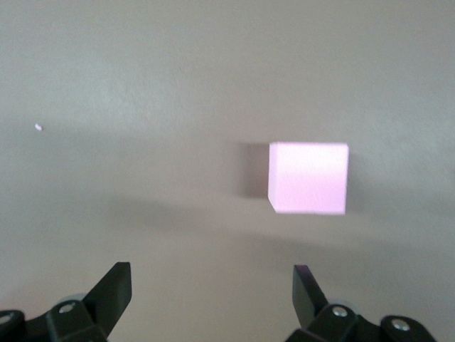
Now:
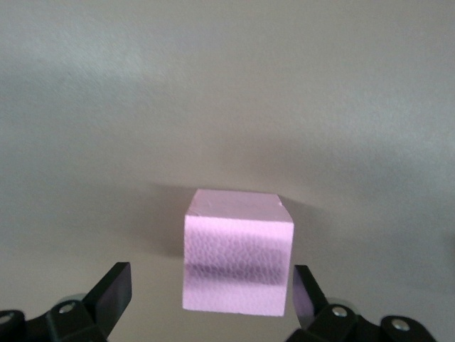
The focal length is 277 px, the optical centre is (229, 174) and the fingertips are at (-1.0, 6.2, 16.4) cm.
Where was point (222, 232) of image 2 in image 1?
[299, 157]
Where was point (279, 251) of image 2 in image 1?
[338, 172]
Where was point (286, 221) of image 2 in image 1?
[343, 144]
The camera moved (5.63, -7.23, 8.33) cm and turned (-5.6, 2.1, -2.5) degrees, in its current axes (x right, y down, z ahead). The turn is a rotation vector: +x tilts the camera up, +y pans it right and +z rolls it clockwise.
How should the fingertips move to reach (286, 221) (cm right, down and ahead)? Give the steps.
Same point in image 1: (343, 144)
Lens distortion: small
Without the rotation = (343, 144) rotated by (5.6, -2.1, 2.5) degrees = (335, 122)
Parallax in y = 122 − 221 = -99 px
Pixels from centre = 122 − 174 = -52 px
Depth = (focal length × move down − pixels from centre × move ahead) ÷ parallax = (277 × (-7.23) − (-52) × 8.33) ÷ (-99) = (-2002.71 − (-433.16)) ÷ (-99) = -1569.55 ÷ (-99) = 15.9 cm
Right of the camera = (x − centre x) × depth ÷ focal length = (286 − 229) × 15.9 ÷ 277 = 3.3 cm
Down from the camera = (y − centre y) × depth ÷ focal length = (221 − 174) × 15.9 ÷ 277 = 2.7 cm
Offset = (right, down, depth) − fingertips = (3.3, 2.7, 15.9) − (-1.0, 6.2, 16.4) = (4.3, -3.5, -0.5) cm
Would closing now pinch that exact spot? no
